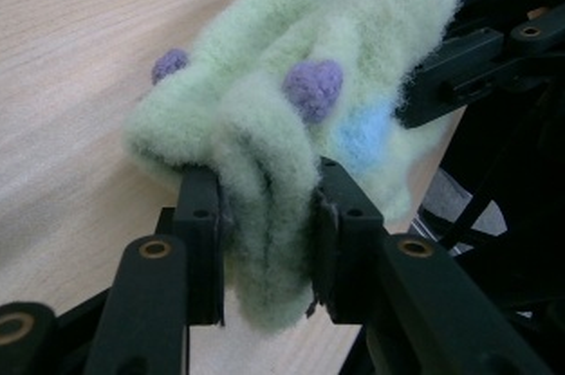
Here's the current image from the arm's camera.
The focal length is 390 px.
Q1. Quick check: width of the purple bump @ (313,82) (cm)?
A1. 1.3 centimetres

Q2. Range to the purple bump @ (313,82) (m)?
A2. 0.085 metres

